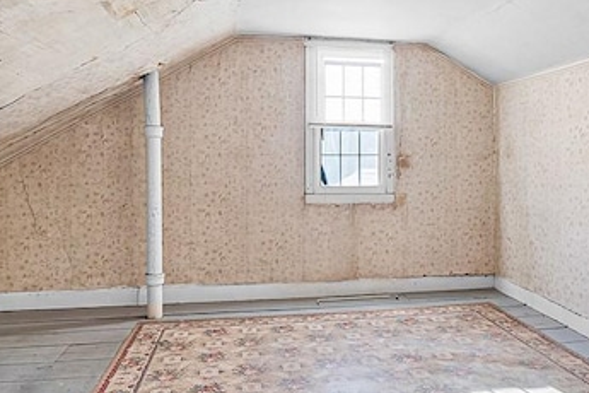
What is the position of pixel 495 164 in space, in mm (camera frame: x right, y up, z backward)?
(1840, 290, -5026)

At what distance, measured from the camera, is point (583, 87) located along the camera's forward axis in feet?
12.0

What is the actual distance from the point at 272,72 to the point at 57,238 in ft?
7.13

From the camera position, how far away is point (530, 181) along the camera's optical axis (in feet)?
14.6

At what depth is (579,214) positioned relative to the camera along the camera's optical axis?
12.3 feet

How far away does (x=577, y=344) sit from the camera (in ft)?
11.6

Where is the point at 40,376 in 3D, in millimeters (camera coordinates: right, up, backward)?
(-1377, -974, -3307)

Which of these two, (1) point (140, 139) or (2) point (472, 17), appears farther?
(1) point (140, 139)

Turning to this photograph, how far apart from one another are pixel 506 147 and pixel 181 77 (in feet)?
9.31

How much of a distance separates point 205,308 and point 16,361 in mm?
1419

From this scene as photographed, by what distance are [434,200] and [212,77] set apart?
2.21 meters

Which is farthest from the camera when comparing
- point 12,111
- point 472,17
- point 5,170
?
point 5,170

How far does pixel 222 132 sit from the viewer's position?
15.7 feet

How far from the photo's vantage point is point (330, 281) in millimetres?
4950

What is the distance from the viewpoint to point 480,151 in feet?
16.5

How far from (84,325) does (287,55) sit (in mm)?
2605

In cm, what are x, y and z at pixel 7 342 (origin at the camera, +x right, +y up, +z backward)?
(-183, -93, -390)

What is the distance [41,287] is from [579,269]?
4.05 metres

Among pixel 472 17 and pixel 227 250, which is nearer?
pixel 472 17

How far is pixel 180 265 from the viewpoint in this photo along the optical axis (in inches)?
189

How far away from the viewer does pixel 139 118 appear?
4.71 m

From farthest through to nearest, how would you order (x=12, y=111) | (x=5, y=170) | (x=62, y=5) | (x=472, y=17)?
(x=5, y=170) → (x=472, y=17) → (x=12, y=111) → (x=62, y=5)

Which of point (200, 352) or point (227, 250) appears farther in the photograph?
point (227, 250)
